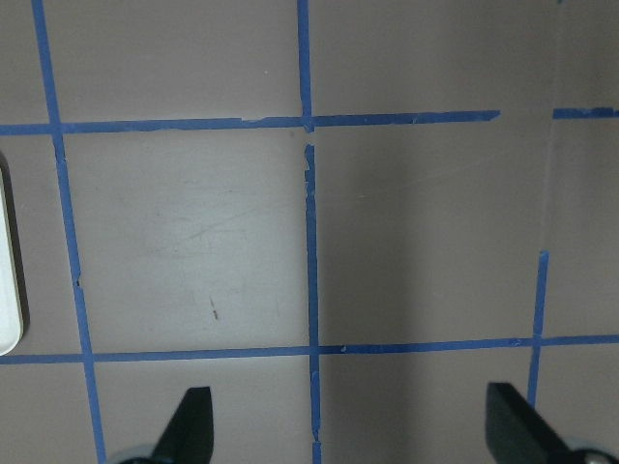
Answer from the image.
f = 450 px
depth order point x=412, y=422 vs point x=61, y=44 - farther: point x=412, y=422
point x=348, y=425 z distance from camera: 50 centimetres
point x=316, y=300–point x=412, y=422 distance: 18 centimetres
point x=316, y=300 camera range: 47 centimetres
